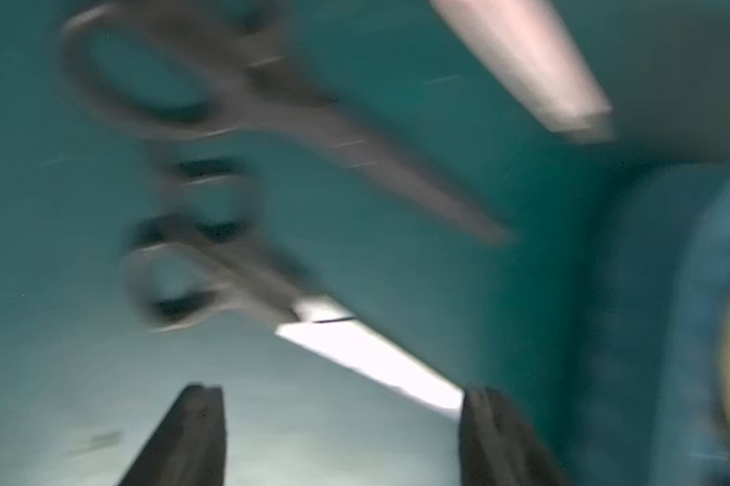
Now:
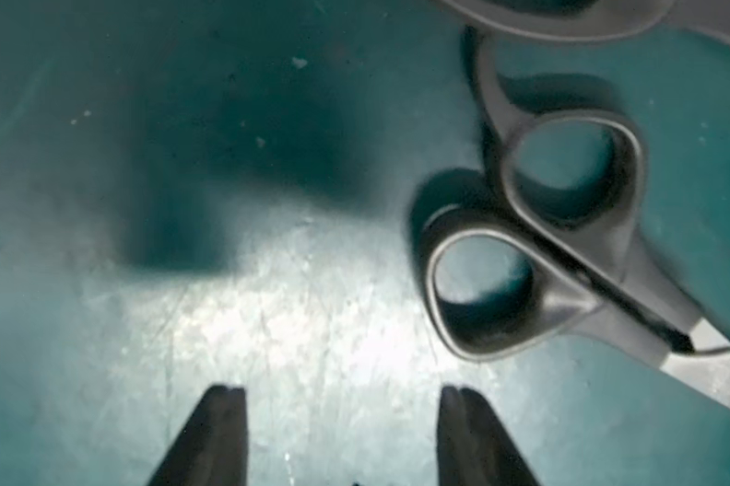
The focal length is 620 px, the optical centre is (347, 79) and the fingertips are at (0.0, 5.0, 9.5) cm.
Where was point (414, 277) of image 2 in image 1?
[124, 286]
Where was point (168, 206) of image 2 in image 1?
out of view
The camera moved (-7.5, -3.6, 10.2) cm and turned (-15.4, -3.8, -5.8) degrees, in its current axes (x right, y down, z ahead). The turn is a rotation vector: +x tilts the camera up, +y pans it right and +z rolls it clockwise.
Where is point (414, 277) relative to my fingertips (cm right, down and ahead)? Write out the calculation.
In image 1: (124, 286)
Lens distortion: small
Corrected for the turn = (124, 286) rotated by (15.4, 3.8, 5.8) degrees = (168, 90)
Parallax in x = 168 - 414 = -246 px
Pixels from centre = 168 - 347 = -179 px
Depth = (focal length * move right - pixels from centre * move ahead) / parallax = (620 * (-7.5) - (-179) * 10.2) / (-246) = (-4650 - (-1825.8)) / (-246) = -2824.2 / (-246) = 11.5 cm
Right of the camera ~ 1.3 cm
Down from the camera ~ 3.4 cm
From the fingertips = (right, down, depth) - fingertips = (1.3, 3.4, 11.5) - (0.0, 5.0, 9.5) = (1.3, -1.6, 2.0) cm
Would the fingertips close on that exact spot? no
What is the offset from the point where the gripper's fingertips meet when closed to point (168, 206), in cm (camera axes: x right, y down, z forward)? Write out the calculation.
In image 1: out of view, so can't triangulate
Depth by eye ~ 10.8 cm
Right of the camera = (x - centre x) * depth / focal length = (168 - 347) * 10.8 / 620 = -3.1 cm
Down from the camera = (y - centre y) * depth / focal length = (206 - 79) * 10.8 / 620 = 2.2 cm
From the fingertips = (right, down, depth) - fingertips = (-3.1, 2.2, 10.8) - (0.0, 5.0, 9.5) = (-3.1, -2.8, 1.3) cm
Would the fingertips close on that exact spot? no
